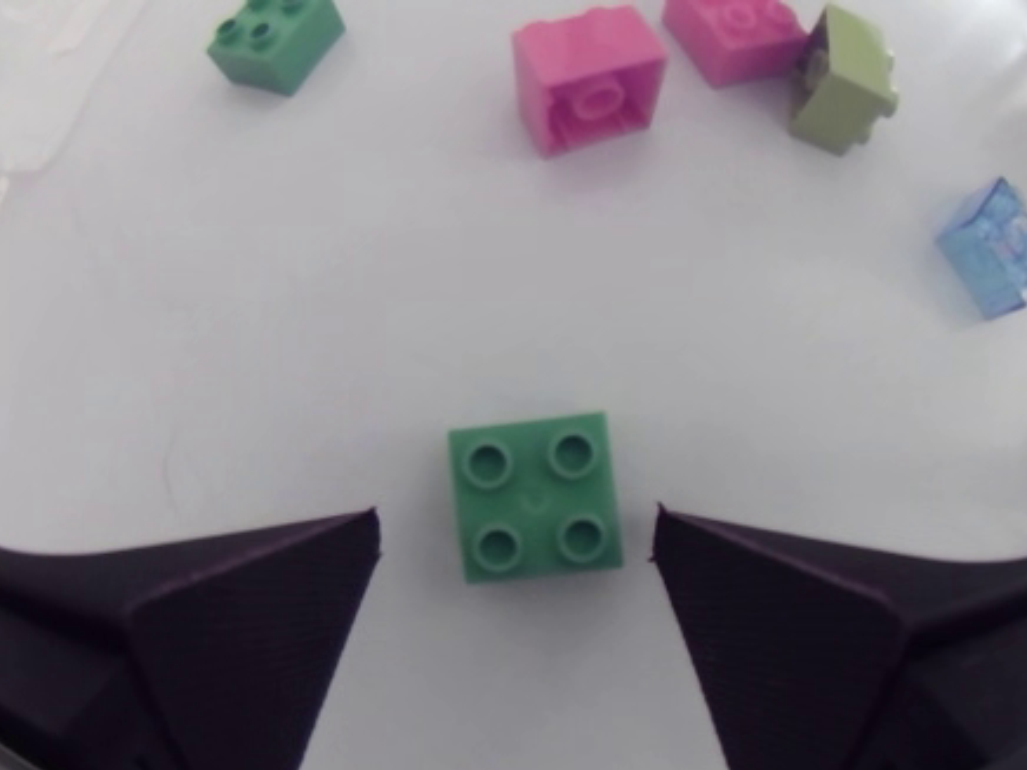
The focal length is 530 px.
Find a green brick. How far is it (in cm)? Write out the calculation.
Pixel: (533, 483)
Opposite edges: (455, 508), (614, 490)
Size in the image = sqrt((614 - 455)^2 + (508 - 490)^2) = 160 px
True size ≈ 3.1 cm
Distance from the camera = focal length * true size / size in the image = 530 * 3.1 / 160 = 10.3 cm
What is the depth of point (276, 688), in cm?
6.4
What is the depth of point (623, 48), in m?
0.10
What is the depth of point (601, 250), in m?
0.13
